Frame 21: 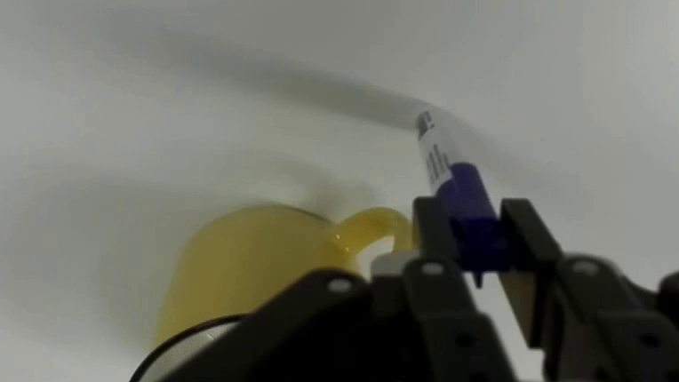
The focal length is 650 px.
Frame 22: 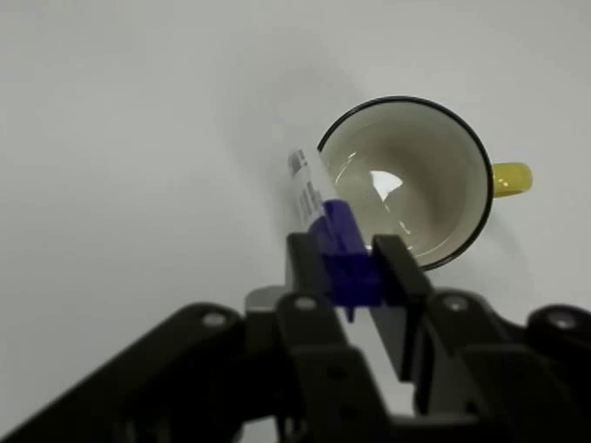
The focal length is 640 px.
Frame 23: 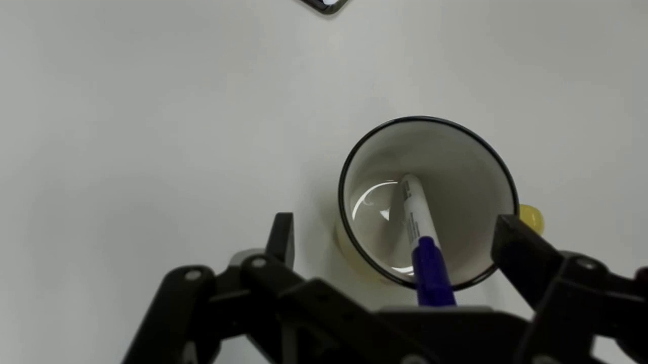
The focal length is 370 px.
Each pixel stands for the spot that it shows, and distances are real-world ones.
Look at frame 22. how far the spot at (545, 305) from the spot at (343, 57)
20.9cm

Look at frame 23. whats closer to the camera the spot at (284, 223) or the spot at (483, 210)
the spot at (284, 223)

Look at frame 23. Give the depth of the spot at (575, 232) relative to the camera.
28.3cm

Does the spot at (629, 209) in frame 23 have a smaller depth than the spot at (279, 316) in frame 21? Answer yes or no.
no

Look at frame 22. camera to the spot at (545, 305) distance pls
42.9cm

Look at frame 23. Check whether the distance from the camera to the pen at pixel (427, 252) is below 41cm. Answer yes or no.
yes

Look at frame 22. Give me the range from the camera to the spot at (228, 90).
44.2cm

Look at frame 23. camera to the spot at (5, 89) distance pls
29.7cm

